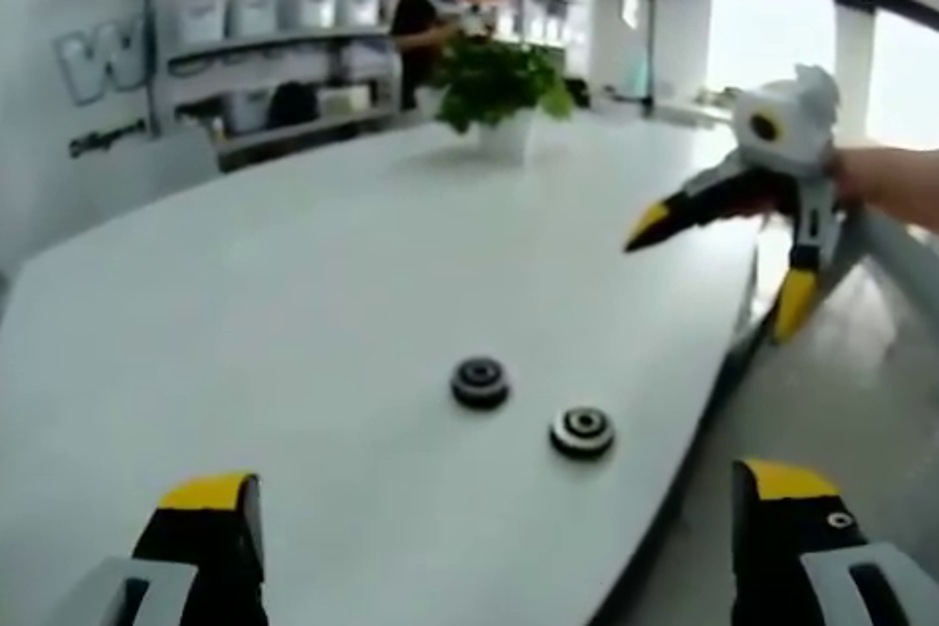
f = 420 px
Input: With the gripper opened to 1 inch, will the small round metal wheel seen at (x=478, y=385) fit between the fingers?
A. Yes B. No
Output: B.
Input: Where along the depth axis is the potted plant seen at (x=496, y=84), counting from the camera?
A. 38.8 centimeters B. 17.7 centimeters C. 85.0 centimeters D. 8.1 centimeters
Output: C.
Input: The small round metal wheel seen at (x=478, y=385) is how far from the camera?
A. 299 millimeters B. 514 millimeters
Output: A.
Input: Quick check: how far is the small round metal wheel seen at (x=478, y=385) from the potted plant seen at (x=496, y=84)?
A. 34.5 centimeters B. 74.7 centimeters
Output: B.
